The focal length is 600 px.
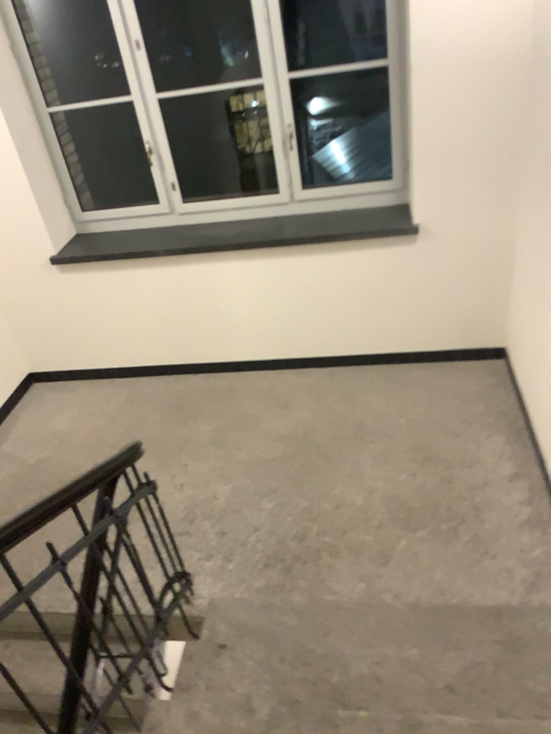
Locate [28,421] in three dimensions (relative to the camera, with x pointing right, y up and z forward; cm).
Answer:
(-167, -42, 411)

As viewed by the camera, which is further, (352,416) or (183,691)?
(352,416)

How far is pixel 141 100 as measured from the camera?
3625mm

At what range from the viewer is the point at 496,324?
12.7 ft

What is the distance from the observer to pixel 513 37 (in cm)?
293

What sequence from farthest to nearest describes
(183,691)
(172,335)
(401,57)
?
1. (172,335)
2. (401,57)
3. (183,691)

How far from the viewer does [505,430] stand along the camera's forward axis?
11.1 ft

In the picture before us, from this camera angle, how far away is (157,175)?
12.8ft

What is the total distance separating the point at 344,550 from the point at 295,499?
0.43m

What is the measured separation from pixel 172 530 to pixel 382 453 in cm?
121

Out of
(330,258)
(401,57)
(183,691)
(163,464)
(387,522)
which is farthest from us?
(330,258)

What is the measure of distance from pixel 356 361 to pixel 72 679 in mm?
2791

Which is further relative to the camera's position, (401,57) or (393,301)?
(393,301)

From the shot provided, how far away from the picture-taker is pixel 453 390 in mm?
3730

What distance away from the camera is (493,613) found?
2393 mm

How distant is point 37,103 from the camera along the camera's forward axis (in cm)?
364

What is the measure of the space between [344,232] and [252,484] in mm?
1606

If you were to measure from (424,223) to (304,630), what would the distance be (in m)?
2.34

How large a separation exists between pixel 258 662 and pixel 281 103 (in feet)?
9.80

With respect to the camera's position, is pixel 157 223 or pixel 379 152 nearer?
pixel 379 152

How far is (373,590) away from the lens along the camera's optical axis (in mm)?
2600

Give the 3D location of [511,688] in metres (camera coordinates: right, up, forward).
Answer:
(0.76, -1.05, 1.93)

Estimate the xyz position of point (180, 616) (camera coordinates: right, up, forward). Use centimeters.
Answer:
(-36, -99, 233)
